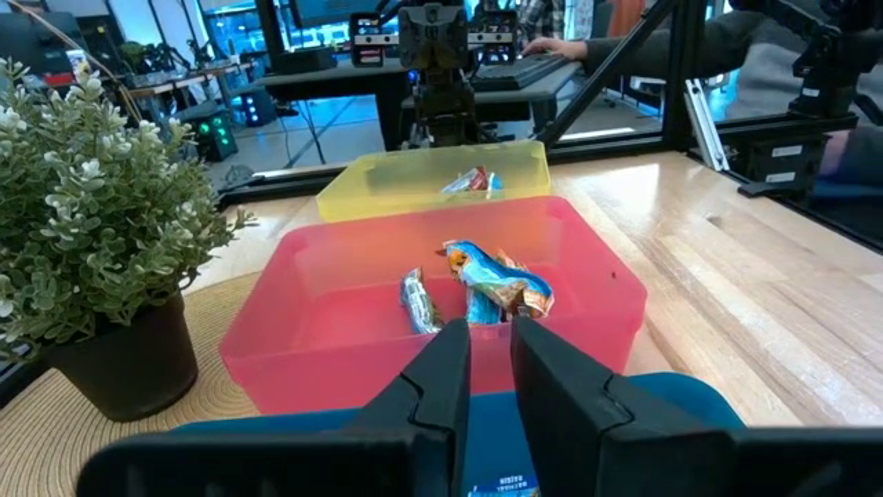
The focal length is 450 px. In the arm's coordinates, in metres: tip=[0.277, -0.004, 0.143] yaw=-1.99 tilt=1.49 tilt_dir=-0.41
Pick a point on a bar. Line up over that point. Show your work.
Bar: at (497, 282)
Spot straight below the gripper: below the image
Gap right in the image ≈ 0.015 m
Gap up in the image ≈ 0.182 m
Image right, in the arm's axes = (cos(yaw), sin(yaw)) = (cos(-1.99), sin(-1.99)) = (-0.407, -0.913)
Image up, in the arm's axes = (-sin(yaw), cos(yaw)) = (0.913, -0.407)
Move = gap right * image right + gap up * image up = 0.015 * (-0.407, -0.913) + 0.182 * (0.913, -0.407) = (0.160, -0.088) m
Target = tip + move = (0.277, -0.004) + (0.160, -0.088) = (0.437, -0.092) m
Length of the move = sqrt(0.160^2 + (-0.088)^2) = 0.183 m
Lined up to begin with (within 0.02 m)? 0.183 >= 0.02, so no
